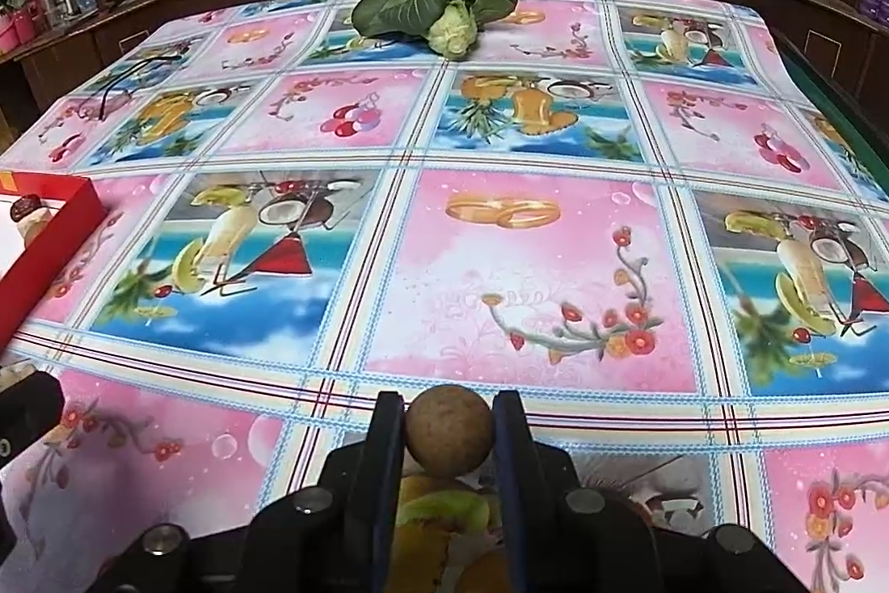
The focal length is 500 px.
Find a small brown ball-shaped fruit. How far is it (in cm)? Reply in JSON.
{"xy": [447, 422], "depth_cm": 10.3}
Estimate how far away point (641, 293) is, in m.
0.195
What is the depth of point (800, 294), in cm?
18.7
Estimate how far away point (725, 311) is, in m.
0.185
